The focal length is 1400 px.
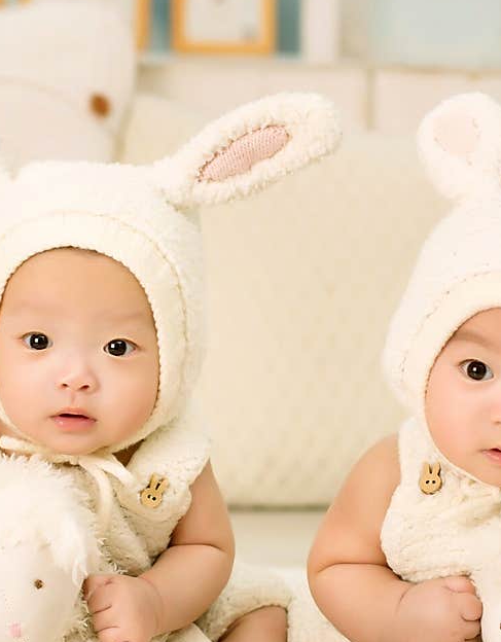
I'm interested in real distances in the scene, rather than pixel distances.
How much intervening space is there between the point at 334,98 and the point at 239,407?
79cm

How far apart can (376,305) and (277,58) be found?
3.61ft

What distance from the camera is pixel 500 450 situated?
108 centimetres

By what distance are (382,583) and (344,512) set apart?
73mm

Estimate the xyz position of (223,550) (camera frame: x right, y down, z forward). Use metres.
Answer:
(-0.02, 0.20, 1.20)

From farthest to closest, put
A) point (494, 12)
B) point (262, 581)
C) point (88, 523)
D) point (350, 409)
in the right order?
point (494, 12) > point (350, 409) > point (262, 581) > point (88, 523)

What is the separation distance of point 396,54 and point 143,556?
1734mm

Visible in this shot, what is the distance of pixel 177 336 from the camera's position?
1139 mm

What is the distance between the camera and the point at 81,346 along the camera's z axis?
1108 mm

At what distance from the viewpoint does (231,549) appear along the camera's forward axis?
1.20 meters

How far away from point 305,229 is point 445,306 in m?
0.73

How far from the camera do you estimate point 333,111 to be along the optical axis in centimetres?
115

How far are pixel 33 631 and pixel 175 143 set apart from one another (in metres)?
1.04

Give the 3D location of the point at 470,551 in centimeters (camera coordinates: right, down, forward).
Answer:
(18, 18, 111)

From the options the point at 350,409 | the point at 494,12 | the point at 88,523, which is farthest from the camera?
the point at 494,12

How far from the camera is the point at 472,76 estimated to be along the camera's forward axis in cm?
239

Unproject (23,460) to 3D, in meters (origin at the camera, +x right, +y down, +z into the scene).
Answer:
(-0.18, 0.11, 1.10)

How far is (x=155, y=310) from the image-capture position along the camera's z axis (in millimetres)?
1125

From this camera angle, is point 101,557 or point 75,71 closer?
point 101,557

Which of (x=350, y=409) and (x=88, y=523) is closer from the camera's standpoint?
(x=88, y=523)

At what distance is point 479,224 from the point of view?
1110mm

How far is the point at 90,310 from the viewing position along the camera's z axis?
111 centimetres

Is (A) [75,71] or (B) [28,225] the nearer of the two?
(B) [28,225]
